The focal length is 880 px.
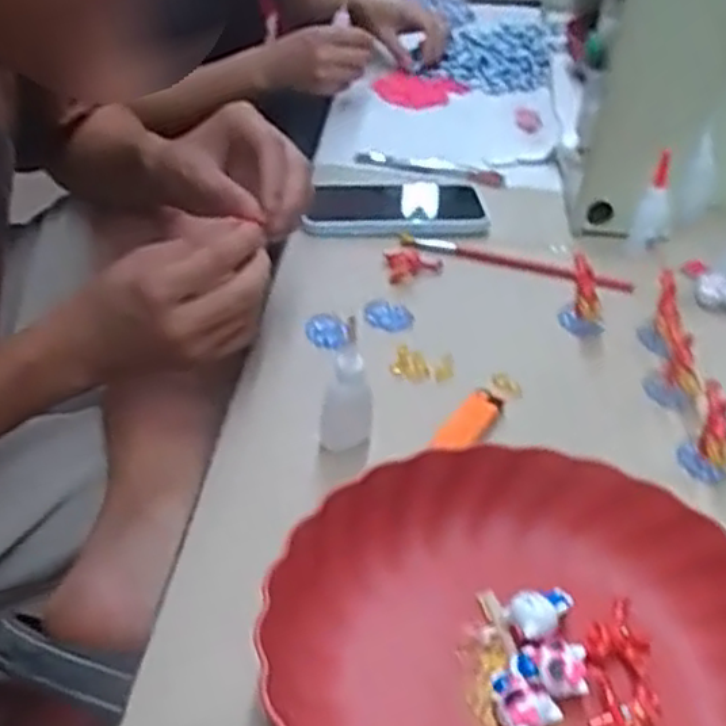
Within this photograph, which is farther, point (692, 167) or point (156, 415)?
point (692, 167)

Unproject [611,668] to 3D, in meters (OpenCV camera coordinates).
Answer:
(0.120, 0.147, 0.419)

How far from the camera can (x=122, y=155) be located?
73.2 cm

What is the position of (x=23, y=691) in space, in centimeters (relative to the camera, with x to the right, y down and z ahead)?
(-44.6, 43.1, 113.2)

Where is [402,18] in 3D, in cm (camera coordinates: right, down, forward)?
(4.9, -42.7, 113.0)

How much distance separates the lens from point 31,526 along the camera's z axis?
618 mm

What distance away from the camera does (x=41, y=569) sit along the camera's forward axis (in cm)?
63.0

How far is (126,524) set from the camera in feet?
1.781

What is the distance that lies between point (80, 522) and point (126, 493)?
8.9 cm

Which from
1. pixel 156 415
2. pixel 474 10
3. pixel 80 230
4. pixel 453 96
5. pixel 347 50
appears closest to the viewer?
pixel 156 415

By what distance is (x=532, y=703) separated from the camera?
0.388m

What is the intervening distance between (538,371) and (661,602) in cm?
21.8

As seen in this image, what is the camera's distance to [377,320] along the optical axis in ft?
2.190

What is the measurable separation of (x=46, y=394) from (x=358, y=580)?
0.263m

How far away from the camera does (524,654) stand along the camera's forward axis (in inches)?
16.40

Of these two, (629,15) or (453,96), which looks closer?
(629,15)

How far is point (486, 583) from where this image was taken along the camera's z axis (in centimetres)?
46.9

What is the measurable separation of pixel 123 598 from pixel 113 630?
19 millimetres

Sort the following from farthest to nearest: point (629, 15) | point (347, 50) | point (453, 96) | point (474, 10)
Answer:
point (474, 10)
point (453, 96)
point (347, 50)
point (629, 15)

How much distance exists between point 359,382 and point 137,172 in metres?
0.327

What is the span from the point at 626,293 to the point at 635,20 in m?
0.207

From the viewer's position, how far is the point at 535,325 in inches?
26.65

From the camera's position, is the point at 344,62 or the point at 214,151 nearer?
the point at 214,151
